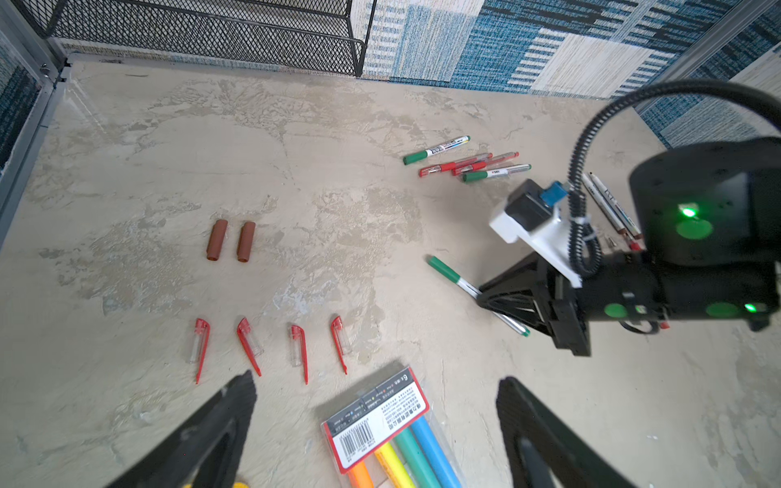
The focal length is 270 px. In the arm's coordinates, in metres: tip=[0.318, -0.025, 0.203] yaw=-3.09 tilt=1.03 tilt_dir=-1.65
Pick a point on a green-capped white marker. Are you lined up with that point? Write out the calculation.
Green-capped white marker: at (435, 263)
Spot straight below the gripper: (330, 407)
Gap right in the image ≈ 0.119 m
Gap up in the image ≈ 0.144 m
Image right, in the arm's axes = (cos(yaw), sin(yaw)) = (cos(-3.09), sin(-3.09)) = (-0.999, -0.052)
Image up, in the arm's axes = (-sin(yaw), cos(yaw)) = (0.052, -0.999)
Move = gap right × image right + gap up × image up = 0.119 × (-0.999, -0.052) + 0.144 × (0.052, -0.999) = (-0.111, -0.150) m
Target = tip + move = (0.318, -0.025) + (-0.111, -0.150) = (0.207, -0.175) m
Distance to move = √((-0.111)² + (-0.150)²) = 0.187 m
Lined up (within 0.02 m)? 0.187 ≥ 0.02, so no
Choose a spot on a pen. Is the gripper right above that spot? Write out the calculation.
Pen: at (421, 155)
Spot straight below the gripper: (330, 407)
Gap right in the image ≈ 0.113 m
Gap up in the image ≈ 0.310 m
Image right, in the arm's axes = (cos(yaw), sin(yaw)) = (cos(-3.09), sin(-3.09)) = (-0.999, -0.052)
Image up, in the arm's axes = (-sin(yaw), cos(yaw)) = (0.052, -0.999)
Move = gap right × image right + gap up × image up = 0.113 × (-0.999, -0.052) + 0.310 × (0.052, -0.999) = (-0.097, -0.316) m
Target = tip + move = (0.318, -0.025) + (-0.097, -0.316) = (0.221, -0.341) m
Distance to move = √((-0.097)² + (-0.316)²) = 0.331 m
Lined up (within 0.02 m)? 0.331 ≥ 0.02, so no
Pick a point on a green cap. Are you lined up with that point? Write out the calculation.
Green cap: at (476, 175)
Spot straight below the gripper: (330, 407)
Gap right in the image ≈ 0.202 m
Gap up in the image ≈ 0.290 m
Image right, in the arm's axes = (cos(yaw), sin(yaw)) = (cos(-3.09), sin(-3.09)) = (-0.999, -0.052)
Image up, in the arm's axes = (-sin(yaw), cos(yaw)) = (0.052, -0.999)
Move = gap right × image right + gap up × image up = 0.202 × (-0.999, -0.052) + 0.290 × (0.052, -0.999) = (-0.187, -0.300) m
Target = tip + move = (0.318, -0.025) + (-0.187, -0.300) = (0.131, -0.325) m
Distance to move = √((-0.187)² + (-0.300)²) = 0.354 m
Lined up (within 0.02 m)? 0.354 ≥ 0.02, so no
